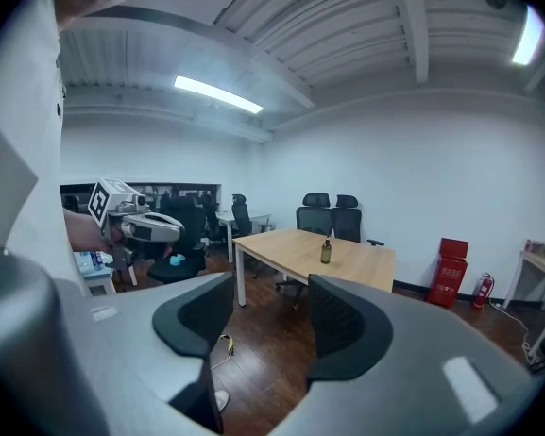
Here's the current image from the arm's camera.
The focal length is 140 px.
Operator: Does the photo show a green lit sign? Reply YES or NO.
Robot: NO
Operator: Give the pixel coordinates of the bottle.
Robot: 326,250
